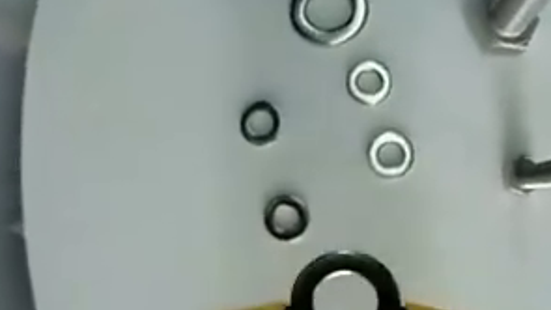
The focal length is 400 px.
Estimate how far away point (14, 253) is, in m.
0.18
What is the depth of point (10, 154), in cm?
19.4
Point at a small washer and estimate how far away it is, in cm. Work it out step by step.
Position in the image: (387, 140)
Edge pixels: (391, 129), (391, 176)
Size in pixels = 176 - 129 = 47 px
Real size ≈ 2.0 cm
Depth = focal length · real size / size in pixels = 400 · 2.0 / 47 = 17.0 cm
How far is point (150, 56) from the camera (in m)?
0.19
